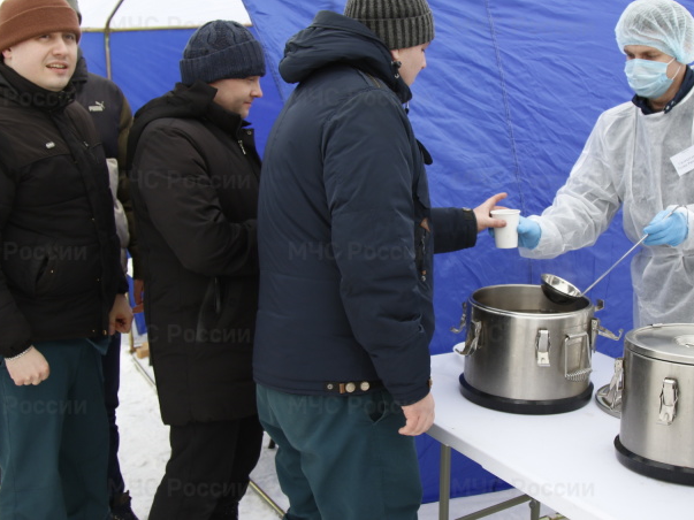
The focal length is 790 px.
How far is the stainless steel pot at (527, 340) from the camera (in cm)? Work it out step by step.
Endpoints: (464, 338), (620, 338)
Actual size ~ 34.7 cm
Apparent size = 620 - 464 = 156 px
Distance = focal length * actual size / apparent size = 790 * 34.7 / 156 = 175.7 cm
